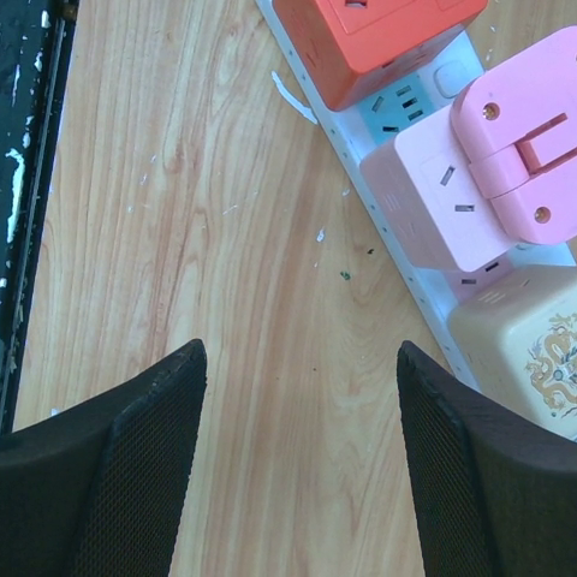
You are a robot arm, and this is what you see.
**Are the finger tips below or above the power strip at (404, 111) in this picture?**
In the picture, the finger tips are below the power strip at (404, 111).

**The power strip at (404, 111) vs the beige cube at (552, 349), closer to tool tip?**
Looking at the power strip at (404, 111) and the beige cube at (552, 349), the one closer to the robot's fingers is the beige cube.

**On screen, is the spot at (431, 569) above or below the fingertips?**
In the image, the spot at (431, 569) is below the fingertips.

